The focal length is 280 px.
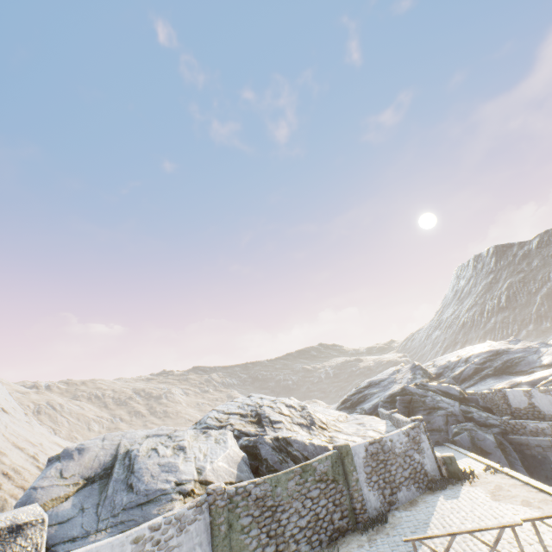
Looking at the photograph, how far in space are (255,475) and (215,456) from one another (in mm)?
2950

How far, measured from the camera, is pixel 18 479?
2330 cm

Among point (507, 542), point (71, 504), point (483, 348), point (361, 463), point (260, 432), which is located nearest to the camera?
point (507, 542)

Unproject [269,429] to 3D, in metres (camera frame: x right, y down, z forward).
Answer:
(-0.45, 10.76, 19.30)

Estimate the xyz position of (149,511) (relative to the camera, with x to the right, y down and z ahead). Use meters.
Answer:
(-4.70, 8.78, 10.27)

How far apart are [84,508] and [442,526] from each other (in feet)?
46.5

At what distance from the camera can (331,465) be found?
12.9m

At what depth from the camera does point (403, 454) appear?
48.6 feet

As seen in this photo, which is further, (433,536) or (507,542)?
(507,542)

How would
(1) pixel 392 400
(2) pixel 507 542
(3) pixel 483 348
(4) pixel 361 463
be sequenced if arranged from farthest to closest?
(3) pixel 483 348
(1) pixel 392 400
(4) pixel 361 463
(2) pixel 507 542

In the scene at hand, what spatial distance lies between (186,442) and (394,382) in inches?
1005

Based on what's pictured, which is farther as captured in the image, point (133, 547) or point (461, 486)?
point (461, 486)

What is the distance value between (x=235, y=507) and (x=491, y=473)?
13.9 metres

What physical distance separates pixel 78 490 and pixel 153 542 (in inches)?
218

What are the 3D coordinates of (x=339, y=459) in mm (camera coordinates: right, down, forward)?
(3040, 8788, 13234)

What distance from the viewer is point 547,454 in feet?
60.7

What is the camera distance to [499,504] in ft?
38.3

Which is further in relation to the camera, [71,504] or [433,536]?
[71,504]

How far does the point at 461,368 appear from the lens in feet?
106

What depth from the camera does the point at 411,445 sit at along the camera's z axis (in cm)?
1531

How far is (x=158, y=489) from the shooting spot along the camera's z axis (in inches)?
439

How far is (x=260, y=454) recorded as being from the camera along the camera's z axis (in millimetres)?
15094

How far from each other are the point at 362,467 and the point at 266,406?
36.2 feet
